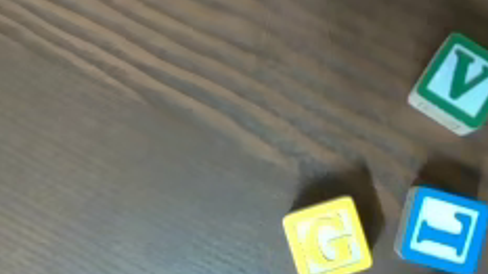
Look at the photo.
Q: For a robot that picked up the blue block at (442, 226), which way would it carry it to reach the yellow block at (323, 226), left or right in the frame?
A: left
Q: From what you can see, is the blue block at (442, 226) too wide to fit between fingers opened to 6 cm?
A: no
